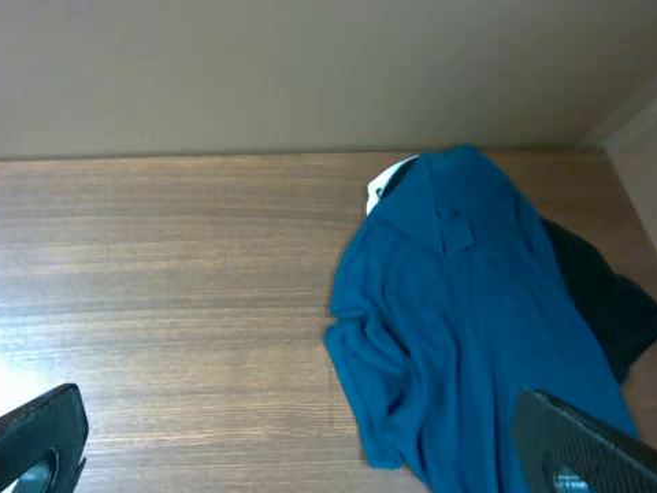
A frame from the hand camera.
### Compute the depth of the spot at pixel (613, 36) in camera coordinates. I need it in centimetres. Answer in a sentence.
The spot at pixel (613, 36) sits about 52.1 centimetres away.

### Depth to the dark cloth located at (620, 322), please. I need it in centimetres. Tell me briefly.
About 57.4 centimetres.

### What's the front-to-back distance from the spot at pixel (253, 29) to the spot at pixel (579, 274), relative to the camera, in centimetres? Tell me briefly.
14.7 centimetres farther.

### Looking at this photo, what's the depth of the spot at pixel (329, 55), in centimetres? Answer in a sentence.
The camera is 49.5 centimetres from the spot at pixel (329, 55).

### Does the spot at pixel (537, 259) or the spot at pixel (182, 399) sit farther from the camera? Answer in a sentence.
The spot at pixel (537, 259) is the more distant one.

